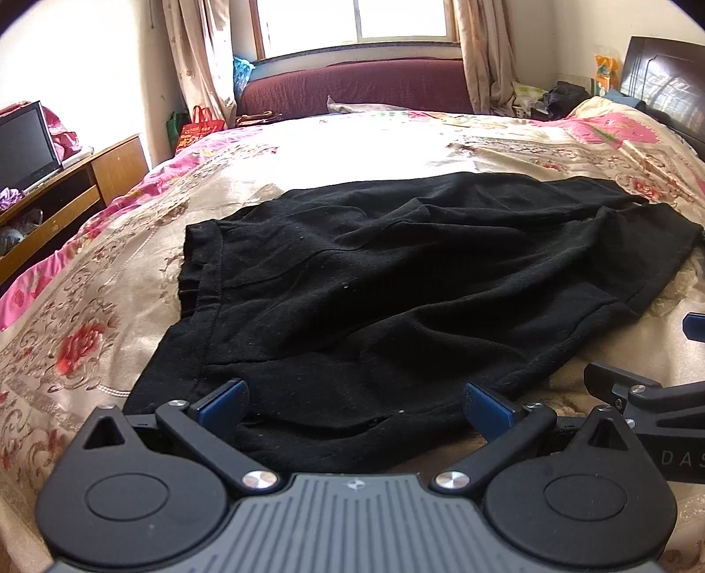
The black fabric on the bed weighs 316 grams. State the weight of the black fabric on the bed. 316 grams
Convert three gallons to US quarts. 12 quarts
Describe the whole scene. A black garment or cloth lies spread out on a bed with a floral cover, in front of a black gripper with blue parts. Behind the bed are a window with curtains and something covered in dark red fabric. A screen sits on a wooden cabinet at the left, and a dark headboard is at the right.
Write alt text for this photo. A robot gripper in front of black fabric spread on a patterned bed in a sunlit bedroom.
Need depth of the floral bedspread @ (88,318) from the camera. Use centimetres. 32.1 centimetres
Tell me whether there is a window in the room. Yes, there is.
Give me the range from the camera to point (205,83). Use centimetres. 167.1 centimetres
